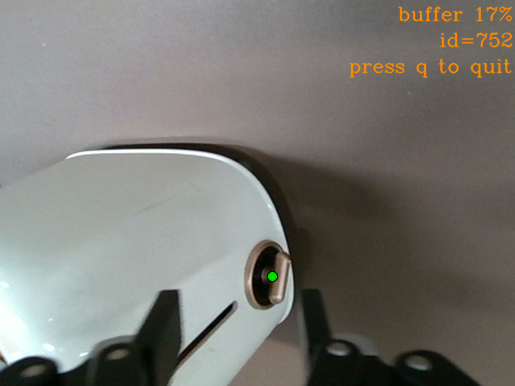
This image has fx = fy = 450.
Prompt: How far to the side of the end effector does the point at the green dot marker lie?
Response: That's 0.010 m to the right.

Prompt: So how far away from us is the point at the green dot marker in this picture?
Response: I'd say 0.257 m.

